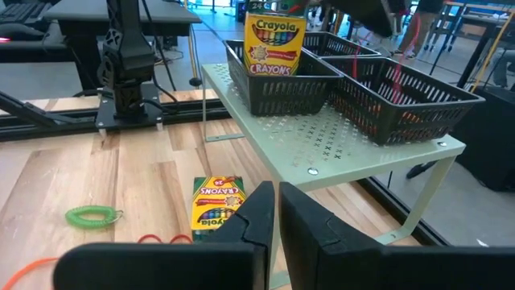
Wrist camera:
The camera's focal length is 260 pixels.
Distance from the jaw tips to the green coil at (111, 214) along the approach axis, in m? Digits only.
0.198
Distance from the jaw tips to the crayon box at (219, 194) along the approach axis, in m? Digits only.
0.225
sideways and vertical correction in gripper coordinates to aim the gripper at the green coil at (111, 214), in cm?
left: 20.4, down: 15.2
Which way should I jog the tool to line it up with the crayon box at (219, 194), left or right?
left
